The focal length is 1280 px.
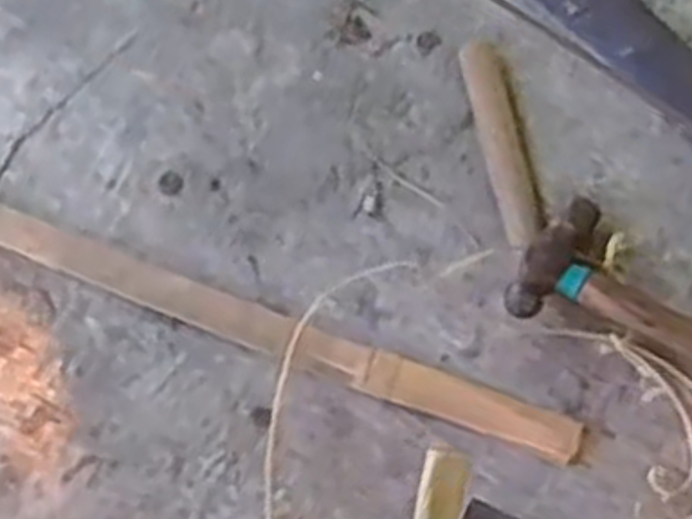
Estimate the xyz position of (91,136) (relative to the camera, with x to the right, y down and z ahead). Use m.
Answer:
(-0.161, -0.079, 0.842)

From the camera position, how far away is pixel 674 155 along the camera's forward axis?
0.754 metres

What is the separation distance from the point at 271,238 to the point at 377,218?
6.7 centimetres

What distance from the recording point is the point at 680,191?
0.746 meters

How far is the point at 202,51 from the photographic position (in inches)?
33.31

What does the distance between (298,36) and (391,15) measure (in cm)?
6.4

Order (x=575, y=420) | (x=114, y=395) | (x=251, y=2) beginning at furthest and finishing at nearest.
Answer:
(x=251, y=2) → (x=114, y=395) → (x=575, y=420)

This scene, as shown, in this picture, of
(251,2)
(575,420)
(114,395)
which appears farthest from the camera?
(251,2)

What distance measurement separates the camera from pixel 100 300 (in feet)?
2.620

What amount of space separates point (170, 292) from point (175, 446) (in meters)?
0.092

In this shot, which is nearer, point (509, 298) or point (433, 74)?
point (509, 298)

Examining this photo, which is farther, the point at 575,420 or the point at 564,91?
the point at 564,91

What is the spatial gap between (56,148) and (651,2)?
1.280ft

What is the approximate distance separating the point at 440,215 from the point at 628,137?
0.123 meters

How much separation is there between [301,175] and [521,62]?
0.504 feet

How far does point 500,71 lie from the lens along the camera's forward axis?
2.604ft

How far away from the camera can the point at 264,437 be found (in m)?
0.751

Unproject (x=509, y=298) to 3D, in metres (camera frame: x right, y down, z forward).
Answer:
(0.092, 0.022, 0.715)

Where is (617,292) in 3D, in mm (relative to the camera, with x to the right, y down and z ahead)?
(151, 19, 705)

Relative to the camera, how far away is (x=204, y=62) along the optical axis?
2.768 feet

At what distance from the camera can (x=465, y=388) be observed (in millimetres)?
728

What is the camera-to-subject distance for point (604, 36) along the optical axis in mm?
782

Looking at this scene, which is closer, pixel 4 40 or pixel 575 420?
pixel 575 420
